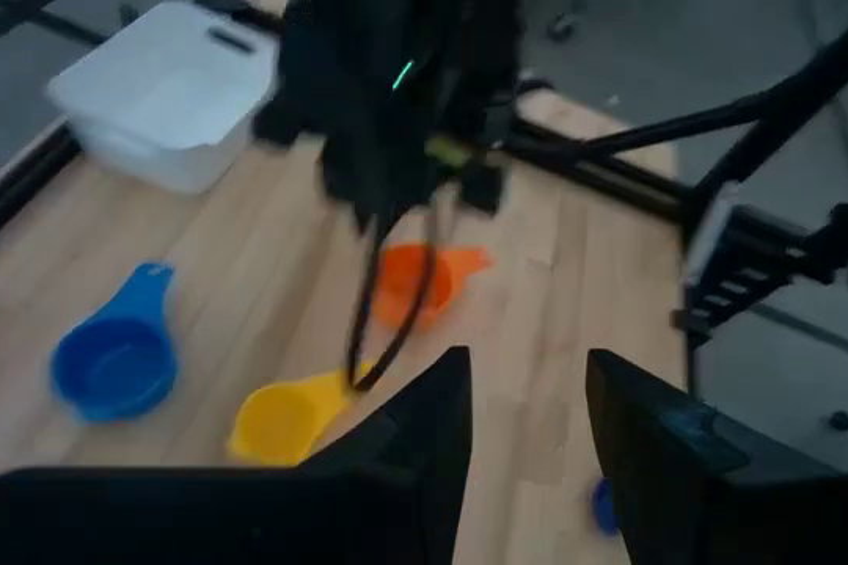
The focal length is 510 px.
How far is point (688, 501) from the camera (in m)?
0.065
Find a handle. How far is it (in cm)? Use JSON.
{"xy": [138, 298], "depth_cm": 42.3}
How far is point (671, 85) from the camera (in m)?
2.738
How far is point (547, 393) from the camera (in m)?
0.559
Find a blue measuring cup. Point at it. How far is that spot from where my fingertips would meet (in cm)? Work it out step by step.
Where the fingertips would meet: at (537, 376), depth: about 11.0 cm
Blue measuring cup: at (115, 358), depth: about 43.2 cm
Forward = object depth - fingertip depth = 43.2 - 11.0 = 32.2 cm
Right of the fingertips: about -33.2 cm
Down from the fingertips: about 4.2 cm
Total distance = sqrt(forward^2 + right^2 + down^2) = sqrt(32.2^2 + (-33.2)^2 + 4.2^2) = 46.4 cm
